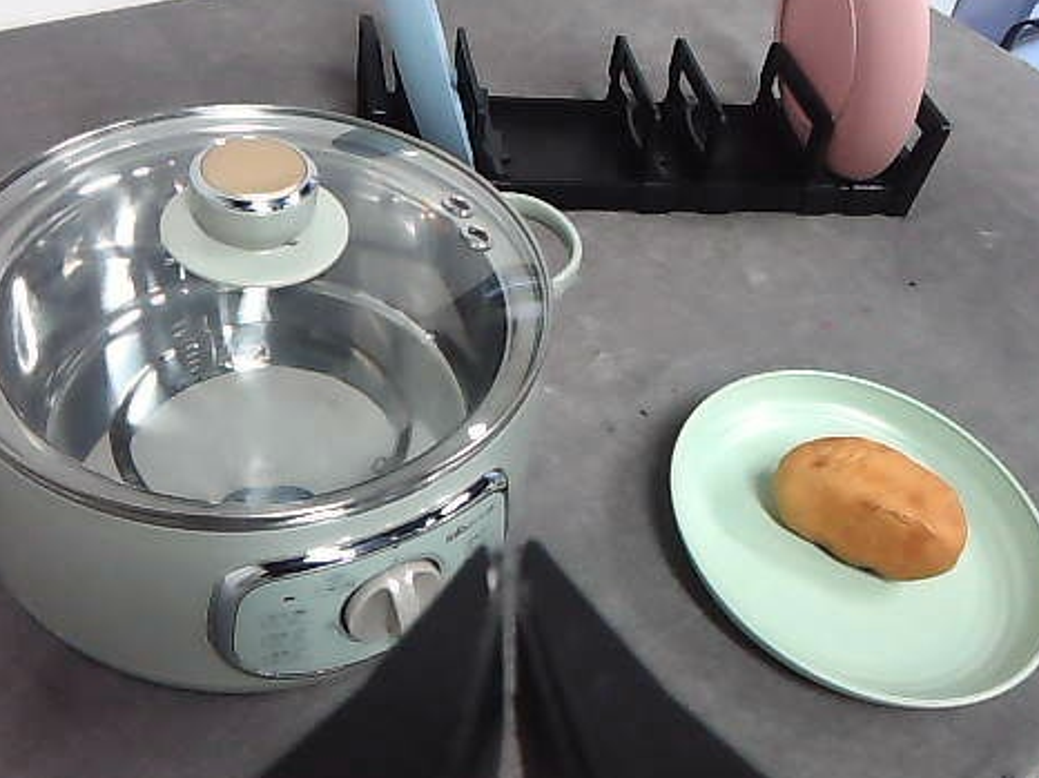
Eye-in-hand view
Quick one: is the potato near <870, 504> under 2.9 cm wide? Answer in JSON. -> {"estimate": false}
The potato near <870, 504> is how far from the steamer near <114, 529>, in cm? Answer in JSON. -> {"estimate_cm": 34.7}
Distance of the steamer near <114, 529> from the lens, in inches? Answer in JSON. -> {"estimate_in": 13.4}
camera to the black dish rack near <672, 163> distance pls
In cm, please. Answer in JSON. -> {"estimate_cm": 72.9}
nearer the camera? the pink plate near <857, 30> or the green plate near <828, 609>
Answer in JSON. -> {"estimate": "green plate"}
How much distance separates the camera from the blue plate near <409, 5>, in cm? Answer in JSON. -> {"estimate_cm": 56.5}
